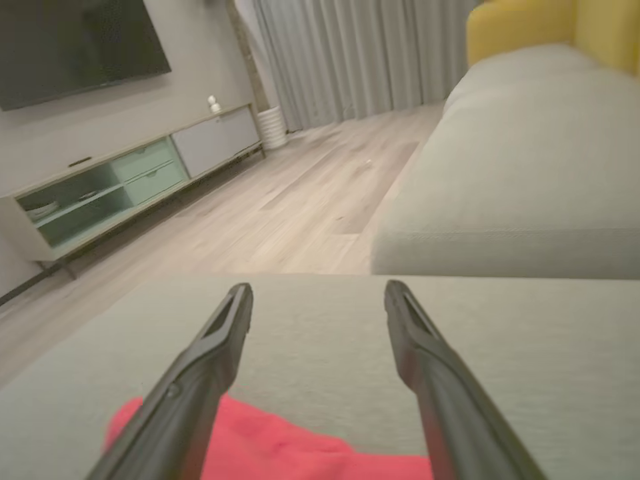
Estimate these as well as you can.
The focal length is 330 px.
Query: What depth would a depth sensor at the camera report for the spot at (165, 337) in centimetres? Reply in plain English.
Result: From where the picture was taken, the spot at (165, 337) is about 36.9cm away.
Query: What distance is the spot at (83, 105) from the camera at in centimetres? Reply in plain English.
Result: From where the picture was taken, the spot at (83, 105) is about 206.2cm away.
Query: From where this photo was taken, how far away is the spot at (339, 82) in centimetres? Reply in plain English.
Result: The camera's distance to the spot at (339, 82) comes out to 366.5cm.
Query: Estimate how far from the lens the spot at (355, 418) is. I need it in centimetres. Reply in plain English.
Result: The picture puts the spot at (355, 418) at a depth of 21.1cm.
